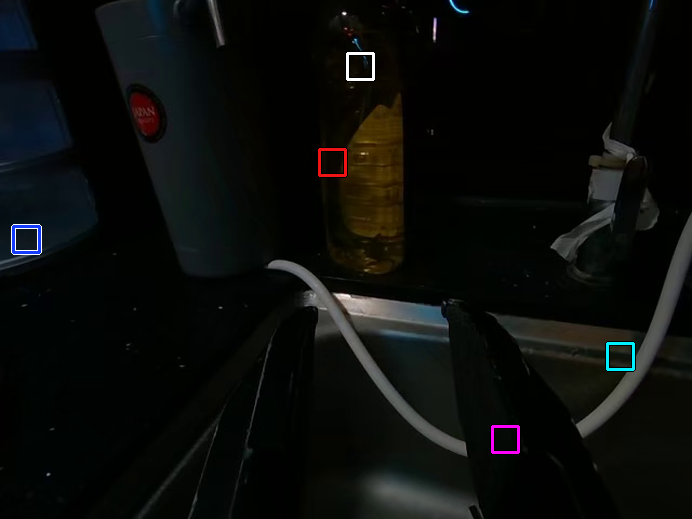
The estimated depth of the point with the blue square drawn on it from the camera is 47.3 cm.
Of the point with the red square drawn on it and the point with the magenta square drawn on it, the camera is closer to the point with the magenta square drawn on it.
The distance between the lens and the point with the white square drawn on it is 35.5 cm.
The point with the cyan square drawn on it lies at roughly 33.5 cm from the camera.
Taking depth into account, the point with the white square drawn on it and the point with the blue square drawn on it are 40.1 cm apart.
